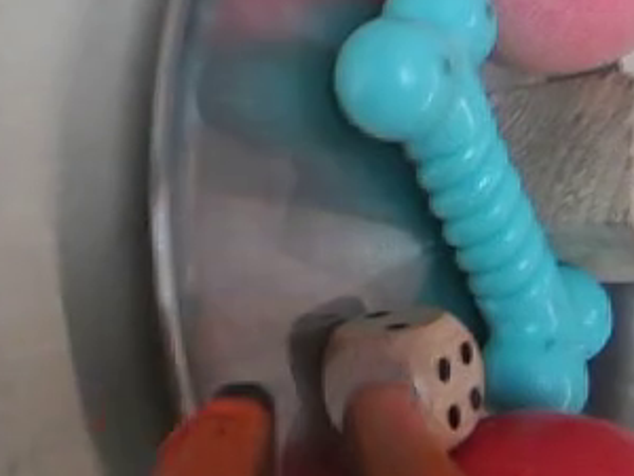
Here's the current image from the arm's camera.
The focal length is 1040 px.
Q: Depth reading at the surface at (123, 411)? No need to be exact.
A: ~0.19 m
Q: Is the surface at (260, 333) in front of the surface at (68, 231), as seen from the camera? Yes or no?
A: No
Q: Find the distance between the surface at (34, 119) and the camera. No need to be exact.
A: ~0.18 m
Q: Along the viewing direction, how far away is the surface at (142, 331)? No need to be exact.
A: ~0.19 m
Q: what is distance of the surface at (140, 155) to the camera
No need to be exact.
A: ~0.20 m
